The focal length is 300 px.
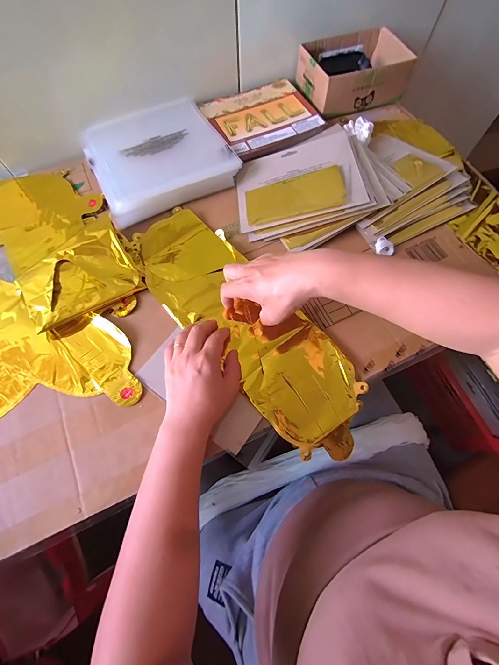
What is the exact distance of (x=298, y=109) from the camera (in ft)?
1.88

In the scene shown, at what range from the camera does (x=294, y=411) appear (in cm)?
37.1

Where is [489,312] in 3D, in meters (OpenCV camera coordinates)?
(0.213, -0.018, 0.262)

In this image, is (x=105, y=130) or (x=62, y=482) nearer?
(x=62, y=482)

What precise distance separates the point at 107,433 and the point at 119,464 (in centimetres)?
4.1

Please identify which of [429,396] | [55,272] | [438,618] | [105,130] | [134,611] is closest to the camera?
[438,618]

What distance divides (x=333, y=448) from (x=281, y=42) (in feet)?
2.45

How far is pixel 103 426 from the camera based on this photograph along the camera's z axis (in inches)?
14.29

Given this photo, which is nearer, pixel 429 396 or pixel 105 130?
pixel 105 130

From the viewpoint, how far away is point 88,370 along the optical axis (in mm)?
393

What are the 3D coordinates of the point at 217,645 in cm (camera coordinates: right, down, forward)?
(-4.6, 45.4, 42.9)

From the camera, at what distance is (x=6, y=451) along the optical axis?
1.168 ft

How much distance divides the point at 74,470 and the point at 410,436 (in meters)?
0.53

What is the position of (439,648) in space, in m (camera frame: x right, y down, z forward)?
(0.108, 0.180, 0.168)

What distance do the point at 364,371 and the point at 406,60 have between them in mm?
609

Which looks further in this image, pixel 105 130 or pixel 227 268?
pixel 105 130

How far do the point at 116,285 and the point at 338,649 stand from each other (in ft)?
1.43

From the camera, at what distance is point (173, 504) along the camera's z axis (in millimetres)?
276

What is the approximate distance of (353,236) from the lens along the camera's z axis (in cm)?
46.6

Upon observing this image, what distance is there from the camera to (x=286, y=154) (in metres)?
0.52

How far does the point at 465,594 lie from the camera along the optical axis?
0.19m

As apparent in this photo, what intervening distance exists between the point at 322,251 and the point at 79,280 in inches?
13.39

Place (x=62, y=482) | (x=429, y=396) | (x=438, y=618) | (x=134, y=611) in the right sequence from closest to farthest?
(x=438, y=618), (x=134, y=611), (x=62, y=482), (x=429, y=396)
